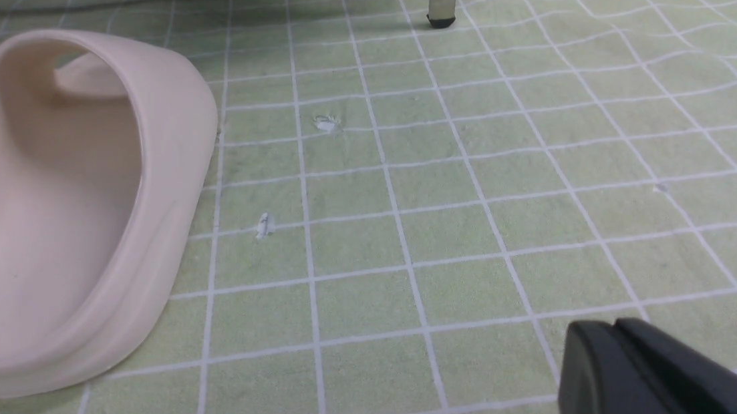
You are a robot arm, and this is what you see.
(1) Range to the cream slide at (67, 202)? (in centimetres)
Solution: Roughly 30.9 cm.
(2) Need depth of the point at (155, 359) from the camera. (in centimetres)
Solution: Roughly 26.1 cm.
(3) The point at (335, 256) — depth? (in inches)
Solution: Roughly 11.9 in.
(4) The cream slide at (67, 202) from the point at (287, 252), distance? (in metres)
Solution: Roughly 0.117 m.
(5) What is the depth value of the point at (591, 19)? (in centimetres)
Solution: Roughly 47.1 cm.
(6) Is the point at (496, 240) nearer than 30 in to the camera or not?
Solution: Yes.
